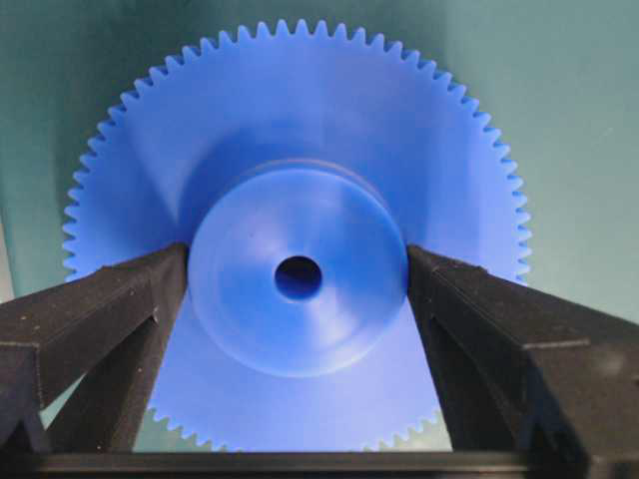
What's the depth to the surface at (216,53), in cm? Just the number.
15
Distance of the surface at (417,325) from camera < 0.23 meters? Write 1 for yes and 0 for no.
1
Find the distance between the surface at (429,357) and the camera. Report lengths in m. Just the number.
0.14
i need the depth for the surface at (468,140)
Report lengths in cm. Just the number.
16
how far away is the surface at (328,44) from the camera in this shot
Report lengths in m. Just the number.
0.15
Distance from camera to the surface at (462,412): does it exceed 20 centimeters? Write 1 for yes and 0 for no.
0
